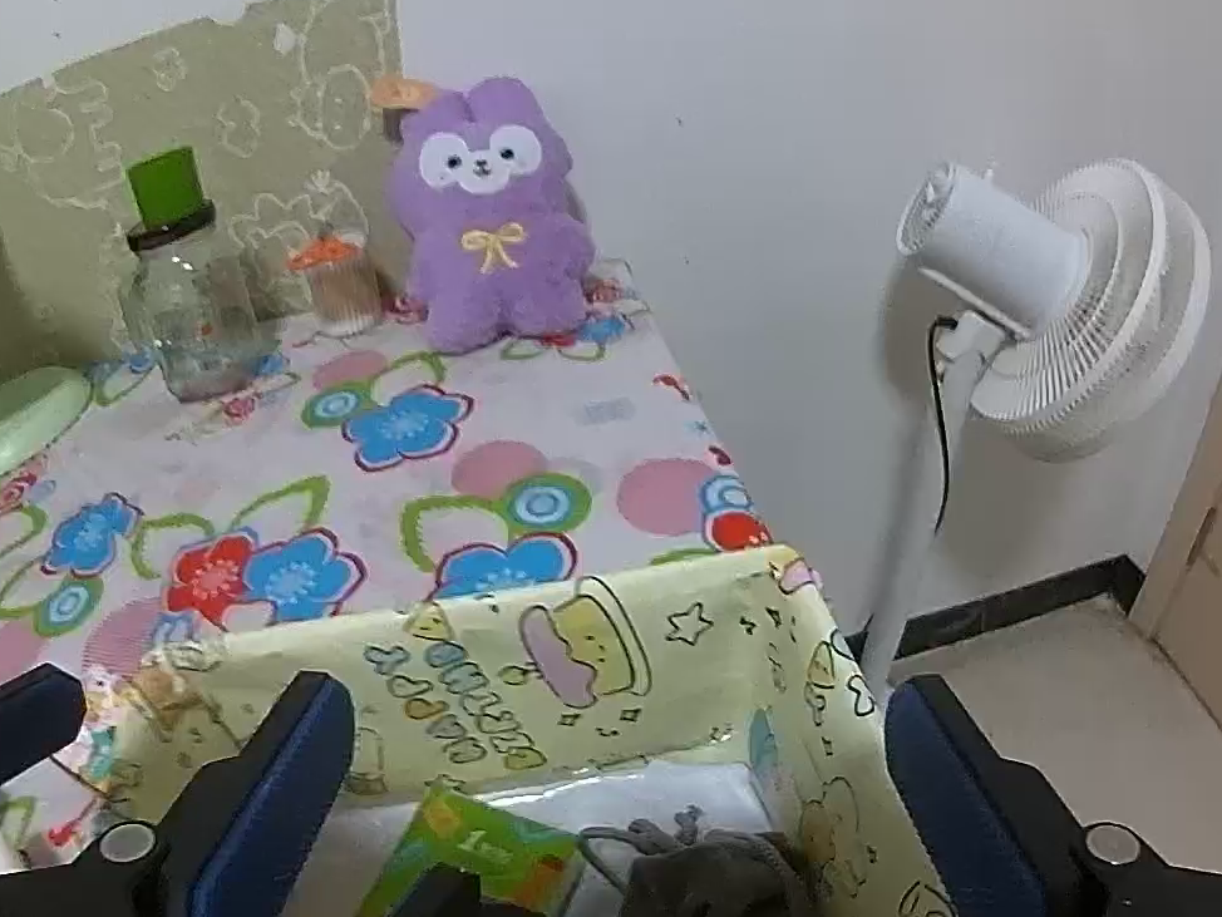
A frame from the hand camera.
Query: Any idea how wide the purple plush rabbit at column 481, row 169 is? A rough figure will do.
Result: about 12cm
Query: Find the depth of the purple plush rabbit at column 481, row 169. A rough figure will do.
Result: about 52cm
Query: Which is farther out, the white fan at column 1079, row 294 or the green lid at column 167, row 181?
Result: the white fan
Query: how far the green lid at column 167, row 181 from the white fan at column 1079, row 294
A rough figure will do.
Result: about 71cm
